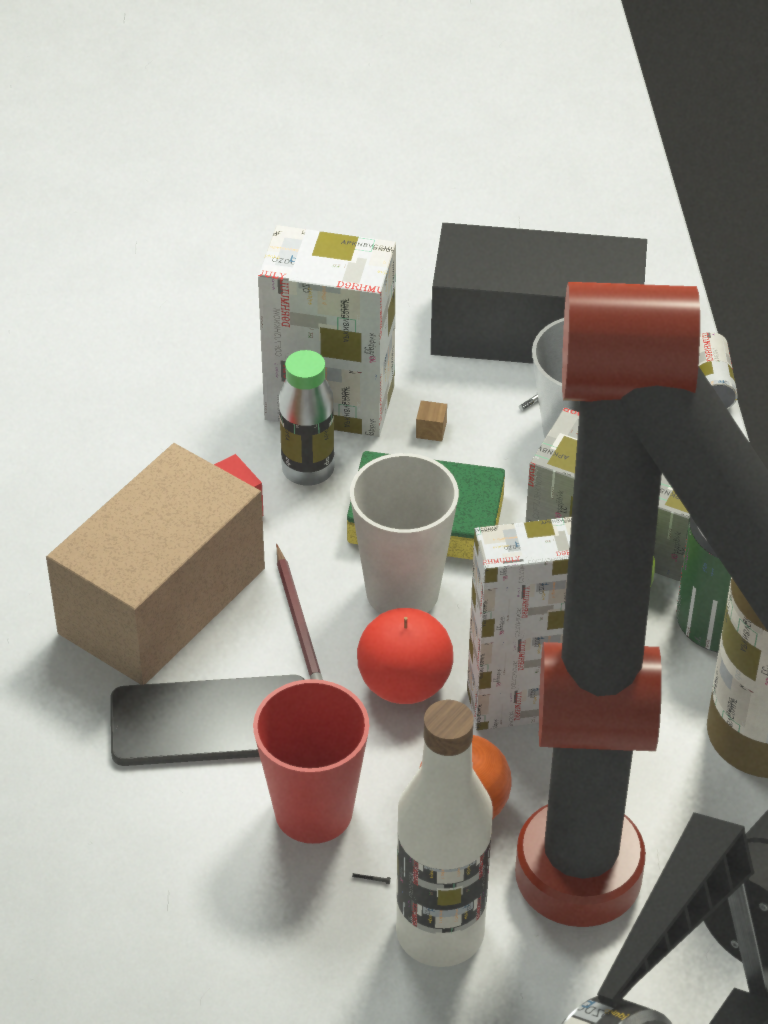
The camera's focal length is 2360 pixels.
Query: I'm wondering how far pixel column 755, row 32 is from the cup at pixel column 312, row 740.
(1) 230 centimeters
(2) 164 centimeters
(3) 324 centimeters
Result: (1)
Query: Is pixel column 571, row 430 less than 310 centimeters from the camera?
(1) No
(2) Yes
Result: (2)
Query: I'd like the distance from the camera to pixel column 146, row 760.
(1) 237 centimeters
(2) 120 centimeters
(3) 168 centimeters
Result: (3)
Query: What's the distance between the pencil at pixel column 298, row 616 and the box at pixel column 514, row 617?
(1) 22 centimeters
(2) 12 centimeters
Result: (1)
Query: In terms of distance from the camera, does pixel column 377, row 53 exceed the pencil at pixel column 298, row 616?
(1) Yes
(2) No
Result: (1)
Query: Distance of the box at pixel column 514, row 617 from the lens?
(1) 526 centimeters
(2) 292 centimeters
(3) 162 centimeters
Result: (3)
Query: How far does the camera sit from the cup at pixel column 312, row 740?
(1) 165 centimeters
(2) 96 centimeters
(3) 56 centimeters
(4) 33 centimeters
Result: (1)
